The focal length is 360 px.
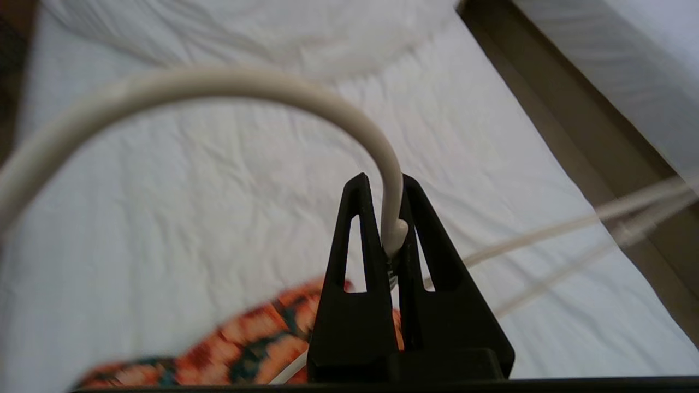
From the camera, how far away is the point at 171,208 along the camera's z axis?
709mm

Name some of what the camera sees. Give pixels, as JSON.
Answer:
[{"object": "thin cream-white wire hanger", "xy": [349, 117]}]

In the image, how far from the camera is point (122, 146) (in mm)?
774

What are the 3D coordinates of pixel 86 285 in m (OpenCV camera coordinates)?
(-0.465, 0.145, 0.622)

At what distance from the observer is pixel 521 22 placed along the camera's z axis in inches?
68.12

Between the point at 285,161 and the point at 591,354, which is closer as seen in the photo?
the point at 591,354

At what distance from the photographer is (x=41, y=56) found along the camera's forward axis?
35.20 inches

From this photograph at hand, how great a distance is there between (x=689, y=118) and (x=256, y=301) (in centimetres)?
138.6

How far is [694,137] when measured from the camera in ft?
3.620

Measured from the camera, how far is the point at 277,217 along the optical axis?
0.714m

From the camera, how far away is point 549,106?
1.723 m

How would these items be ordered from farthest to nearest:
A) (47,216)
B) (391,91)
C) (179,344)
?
1. (391,91)
2. (47,216)
3. (179,344)

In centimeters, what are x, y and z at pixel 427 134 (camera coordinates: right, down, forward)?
(18.5, -16.3, 83.7)

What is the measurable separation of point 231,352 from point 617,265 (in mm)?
740

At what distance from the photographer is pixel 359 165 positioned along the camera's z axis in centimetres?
78.2

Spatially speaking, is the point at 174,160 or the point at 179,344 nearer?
the point at 179,344

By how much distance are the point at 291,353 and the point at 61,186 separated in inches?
23.00

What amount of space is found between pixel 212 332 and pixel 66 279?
0.966 feet
